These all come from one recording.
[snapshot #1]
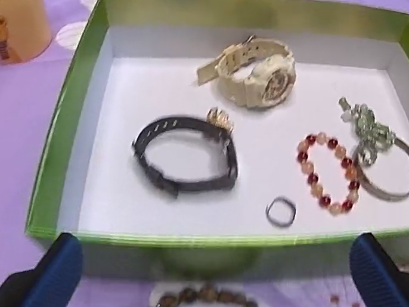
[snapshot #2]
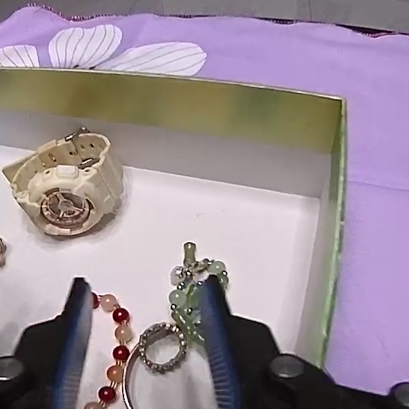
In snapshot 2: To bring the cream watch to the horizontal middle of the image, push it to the right.
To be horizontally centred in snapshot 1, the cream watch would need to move left.
